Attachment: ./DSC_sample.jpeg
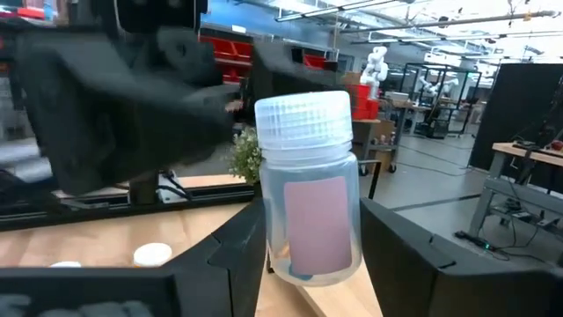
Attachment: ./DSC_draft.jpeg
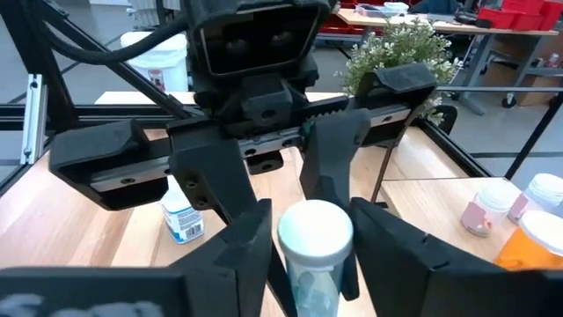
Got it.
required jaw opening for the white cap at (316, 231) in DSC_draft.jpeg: 0.026 meters
